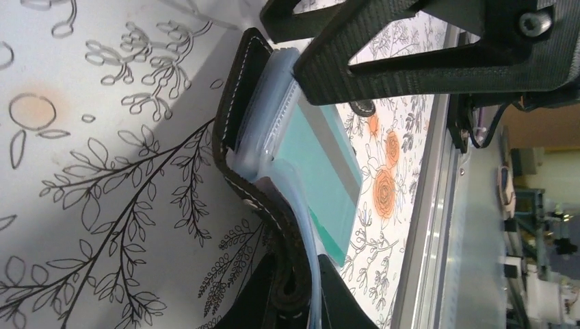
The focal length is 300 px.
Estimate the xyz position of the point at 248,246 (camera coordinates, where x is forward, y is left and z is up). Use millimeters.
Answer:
(125, 18, -35)

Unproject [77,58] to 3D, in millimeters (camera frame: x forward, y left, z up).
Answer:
(82, 60, 29)

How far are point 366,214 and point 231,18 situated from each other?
149 millimetres

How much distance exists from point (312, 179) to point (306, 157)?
1.0 cm

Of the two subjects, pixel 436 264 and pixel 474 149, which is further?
pixel 474 149

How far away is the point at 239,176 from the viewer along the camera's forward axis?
0.291ft

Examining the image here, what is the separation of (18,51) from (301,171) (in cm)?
8.9

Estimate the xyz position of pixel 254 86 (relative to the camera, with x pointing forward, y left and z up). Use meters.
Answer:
(0.114, 0.014, 0.030)

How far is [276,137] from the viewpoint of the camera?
101mm

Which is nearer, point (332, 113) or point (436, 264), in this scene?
point (332, 113)

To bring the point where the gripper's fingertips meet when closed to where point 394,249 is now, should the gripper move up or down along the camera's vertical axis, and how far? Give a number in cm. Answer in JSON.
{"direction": "down", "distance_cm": 3.5}

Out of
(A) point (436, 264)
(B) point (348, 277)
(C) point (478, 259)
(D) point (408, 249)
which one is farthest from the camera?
(C) point (478, 259)

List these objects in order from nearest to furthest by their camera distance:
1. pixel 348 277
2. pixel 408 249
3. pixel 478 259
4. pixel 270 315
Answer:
pixel 270 315 → pixel 348 277 → pixel 408 249 → pixel 478 259

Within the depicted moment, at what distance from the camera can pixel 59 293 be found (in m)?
0.076

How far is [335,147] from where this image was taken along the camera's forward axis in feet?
0.492

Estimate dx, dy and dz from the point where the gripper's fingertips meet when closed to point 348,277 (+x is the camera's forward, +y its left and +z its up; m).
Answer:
(0.088, -0.034, -0.036)

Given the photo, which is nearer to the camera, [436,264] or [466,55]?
[466,55]

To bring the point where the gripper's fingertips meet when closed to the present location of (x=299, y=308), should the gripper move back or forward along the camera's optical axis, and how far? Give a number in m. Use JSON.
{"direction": "back", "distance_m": 0.030}

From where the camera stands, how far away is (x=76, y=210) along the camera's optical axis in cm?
8.0

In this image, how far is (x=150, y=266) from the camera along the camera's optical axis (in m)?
0.094

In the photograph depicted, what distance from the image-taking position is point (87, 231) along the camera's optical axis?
0.081 m

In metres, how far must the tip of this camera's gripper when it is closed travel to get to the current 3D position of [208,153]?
0.054

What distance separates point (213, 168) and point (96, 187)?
0.040m

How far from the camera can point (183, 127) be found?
0.105m

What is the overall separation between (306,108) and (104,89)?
7.2cm

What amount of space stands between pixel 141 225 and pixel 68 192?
0.072ft

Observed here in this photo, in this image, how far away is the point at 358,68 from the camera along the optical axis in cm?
9.1
